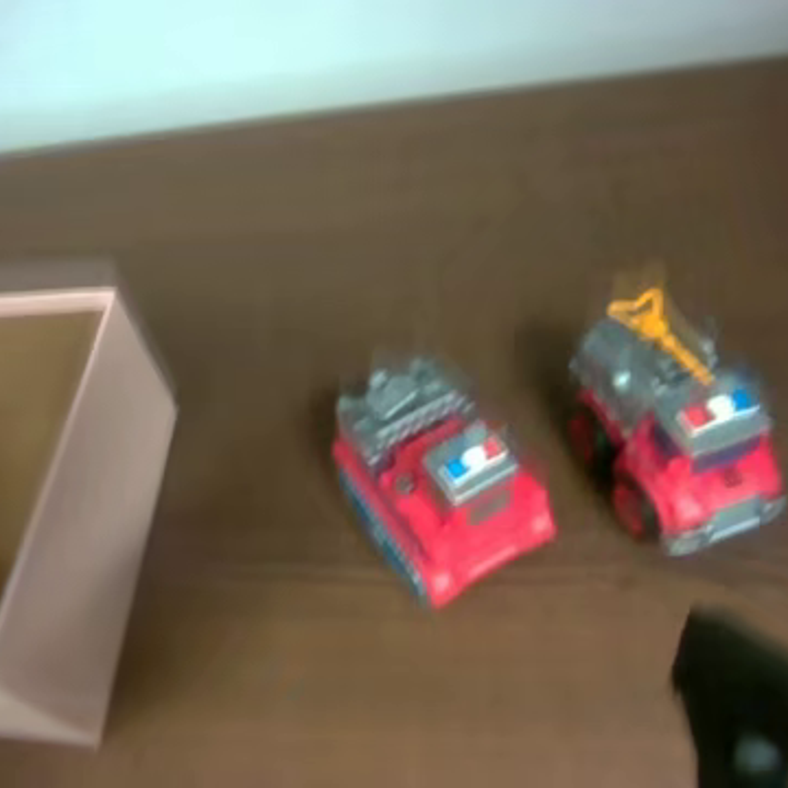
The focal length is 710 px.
The toy fire truck at (447, 495): still ahead of the fingertips after they advance 29 cm in the direction they face? -> No.
Which way to the toy fire truck at (447, 495) from the tool tip, left or right? Tell me briefly. -> Horizontally, the toy fire truck at (447, 495) is offset from the gripper to the right.
